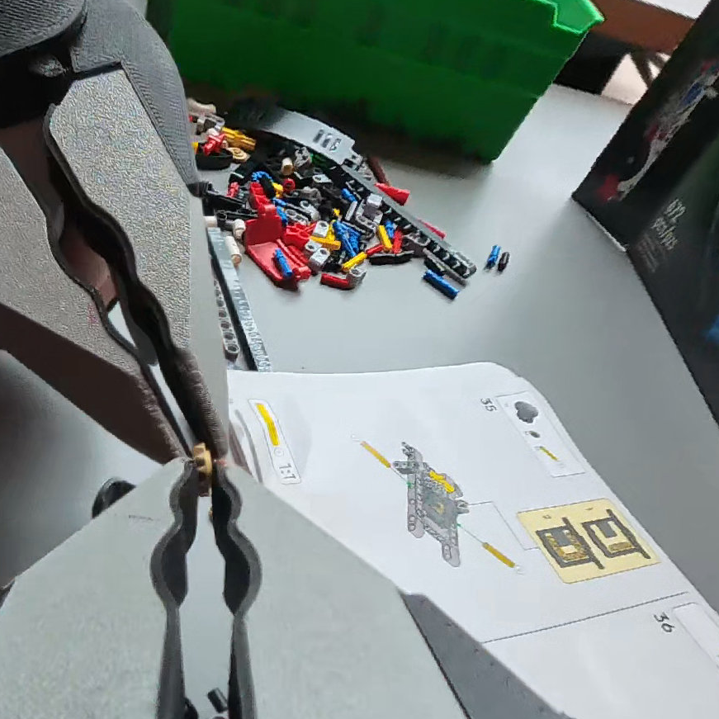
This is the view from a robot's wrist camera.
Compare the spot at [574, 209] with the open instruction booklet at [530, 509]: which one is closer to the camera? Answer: The open instruction booklet at [530, 509]
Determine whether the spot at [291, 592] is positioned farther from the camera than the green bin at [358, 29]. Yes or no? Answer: No
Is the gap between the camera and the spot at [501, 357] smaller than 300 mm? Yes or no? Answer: No
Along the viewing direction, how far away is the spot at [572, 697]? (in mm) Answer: 251 mm
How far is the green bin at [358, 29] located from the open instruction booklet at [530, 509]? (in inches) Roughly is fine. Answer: 14 in
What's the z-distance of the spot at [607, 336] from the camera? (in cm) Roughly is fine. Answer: 48 cm
